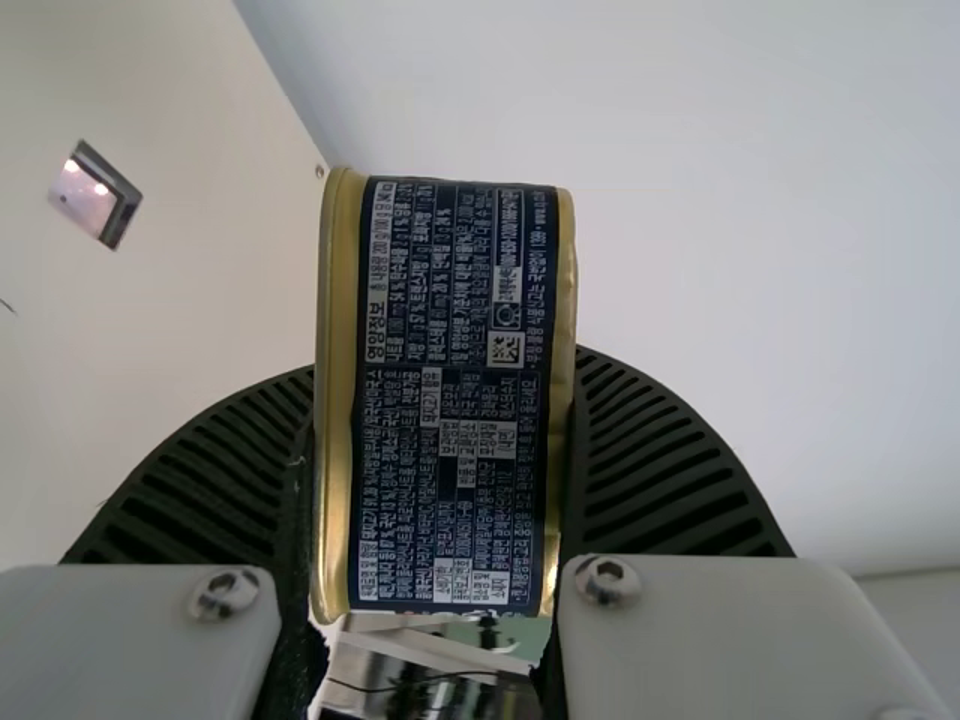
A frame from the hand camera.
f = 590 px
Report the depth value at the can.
104 millimetres.
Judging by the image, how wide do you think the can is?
46 millimetres.
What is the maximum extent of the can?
79 millimetres.
